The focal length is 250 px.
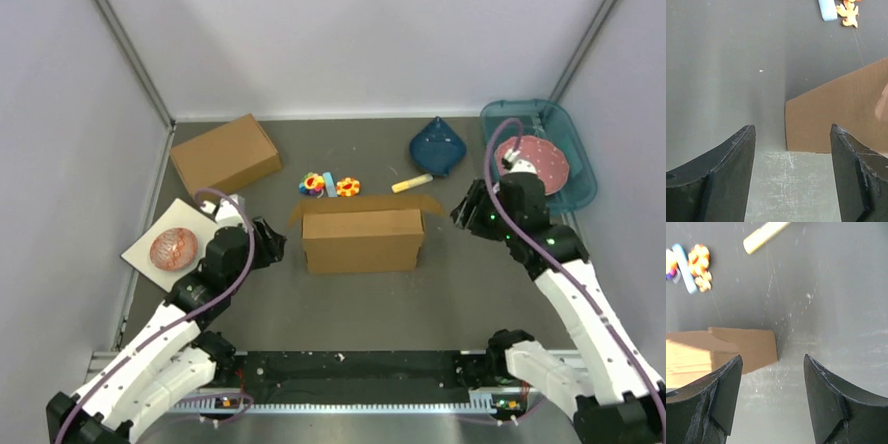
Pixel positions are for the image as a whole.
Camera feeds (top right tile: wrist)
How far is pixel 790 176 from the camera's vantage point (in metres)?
0.304

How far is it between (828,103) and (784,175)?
121mm

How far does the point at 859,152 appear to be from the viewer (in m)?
0.097

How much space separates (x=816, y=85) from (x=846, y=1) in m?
0.145

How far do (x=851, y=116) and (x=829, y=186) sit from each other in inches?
6.36

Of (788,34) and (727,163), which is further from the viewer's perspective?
(788,34)

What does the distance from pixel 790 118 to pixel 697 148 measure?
109mm

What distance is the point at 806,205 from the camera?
1.009ft

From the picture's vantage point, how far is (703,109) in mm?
276

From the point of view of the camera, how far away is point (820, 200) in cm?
31.6

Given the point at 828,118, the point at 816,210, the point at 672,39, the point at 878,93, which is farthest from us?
the point at 816,210

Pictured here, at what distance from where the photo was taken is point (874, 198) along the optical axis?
6.9 cm

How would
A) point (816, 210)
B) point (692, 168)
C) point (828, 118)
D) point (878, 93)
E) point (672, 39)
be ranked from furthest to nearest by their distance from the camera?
1. point (816, 210)
2. point (672, 39)
3. point (828, 118)
4. point (878, 93)
5. point (692, 168)

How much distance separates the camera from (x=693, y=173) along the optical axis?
79mm

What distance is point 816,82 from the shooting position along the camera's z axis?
13.07 inches

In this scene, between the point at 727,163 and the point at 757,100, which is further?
the point at 757,100

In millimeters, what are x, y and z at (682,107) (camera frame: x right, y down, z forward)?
(-101, -4, 269)

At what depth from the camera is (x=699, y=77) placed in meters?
0.279

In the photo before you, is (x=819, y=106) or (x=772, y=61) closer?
(x=819, y=106)

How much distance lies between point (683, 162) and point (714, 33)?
14.9 cm

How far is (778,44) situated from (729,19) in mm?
67

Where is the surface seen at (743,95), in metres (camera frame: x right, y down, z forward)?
(-0.039, -0.019, 0.294)

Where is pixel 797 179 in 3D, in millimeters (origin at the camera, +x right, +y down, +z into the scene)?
(25, 84, 307)
